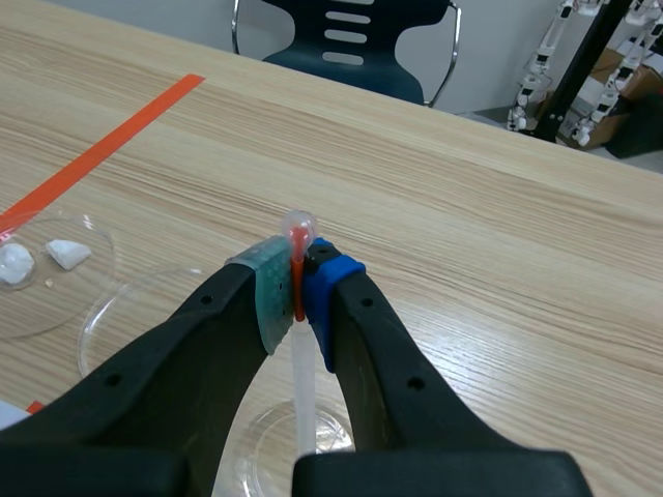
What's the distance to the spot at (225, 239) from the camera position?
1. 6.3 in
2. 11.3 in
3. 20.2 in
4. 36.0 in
2
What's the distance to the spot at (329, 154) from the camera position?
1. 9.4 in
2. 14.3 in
2
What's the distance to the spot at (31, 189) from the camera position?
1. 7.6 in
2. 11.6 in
2
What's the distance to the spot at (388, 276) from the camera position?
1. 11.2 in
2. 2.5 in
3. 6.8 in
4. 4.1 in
1
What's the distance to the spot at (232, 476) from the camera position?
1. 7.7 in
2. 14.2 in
1
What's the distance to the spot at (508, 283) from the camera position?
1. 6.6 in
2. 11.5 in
2
